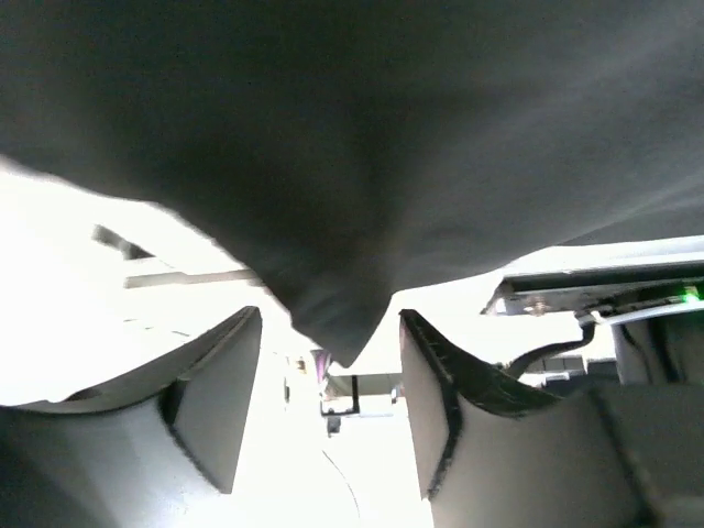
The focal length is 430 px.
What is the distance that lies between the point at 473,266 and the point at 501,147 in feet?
0.31

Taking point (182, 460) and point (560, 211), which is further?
point (560, 211)

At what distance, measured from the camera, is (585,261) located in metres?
0.22

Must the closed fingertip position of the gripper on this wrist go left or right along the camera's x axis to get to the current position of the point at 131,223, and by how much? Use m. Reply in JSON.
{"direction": "left", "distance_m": 0.069}

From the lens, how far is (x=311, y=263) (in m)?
0.17

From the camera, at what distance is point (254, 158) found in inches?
4.43

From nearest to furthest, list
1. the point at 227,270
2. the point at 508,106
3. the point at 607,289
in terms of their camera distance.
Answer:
the point at 508,106, the point at 227,270, the point at 607,289

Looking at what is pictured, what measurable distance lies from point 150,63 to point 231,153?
3.1cm

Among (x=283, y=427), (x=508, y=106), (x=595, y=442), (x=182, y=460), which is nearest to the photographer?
(x=595, y=442)

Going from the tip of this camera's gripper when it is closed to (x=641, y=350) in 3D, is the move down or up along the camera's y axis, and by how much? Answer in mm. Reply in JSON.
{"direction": "down", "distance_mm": 29}

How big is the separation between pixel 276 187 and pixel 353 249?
1.92 inches

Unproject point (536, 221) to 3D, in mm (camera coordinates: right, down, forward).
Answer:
(74, -18, 165)

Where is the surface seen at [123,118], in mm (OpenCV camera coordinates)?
(-49, -34, 96)

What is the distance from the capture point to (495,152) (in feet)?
0.39

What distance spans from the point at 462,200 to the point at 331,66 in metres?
0.07

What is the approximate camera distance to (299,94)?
92 millimetres

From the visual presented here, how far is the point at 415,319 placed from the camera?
0.13 metres

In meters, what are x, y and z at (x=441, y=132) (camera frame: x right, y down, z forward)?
(0.025, -0.034, 0.108)

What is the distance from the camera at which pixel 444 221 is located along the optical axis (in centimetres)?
15.7

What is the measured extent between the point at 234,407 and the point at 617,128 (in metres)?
0.12

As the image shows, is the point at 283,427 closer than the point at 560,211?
No

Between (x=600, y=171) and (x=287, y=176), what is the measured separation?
9.5 centimetres

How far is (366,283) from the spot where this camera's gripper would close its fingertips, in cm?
4.3

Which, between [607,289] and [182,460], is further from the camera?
[607,289]

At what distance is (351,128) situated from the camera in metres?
0.10

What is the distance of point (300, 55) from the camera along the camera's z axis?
82 mm

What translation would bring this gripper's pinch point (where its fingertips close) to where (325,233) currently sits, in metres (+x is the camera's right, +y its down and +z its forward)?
(-0.001, -0.029, 0.003)
